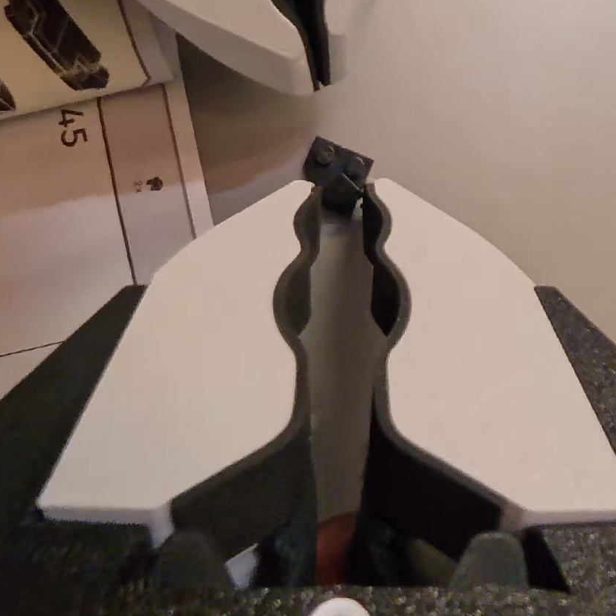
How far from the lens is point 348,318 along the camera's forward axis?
151mm

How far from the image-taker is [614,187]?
0.473 ft

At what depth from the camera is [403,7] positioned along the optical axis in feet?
0.471

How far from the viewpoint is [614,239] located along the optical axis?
145 mm

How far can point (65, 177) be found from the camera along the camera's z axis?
14.9 cm
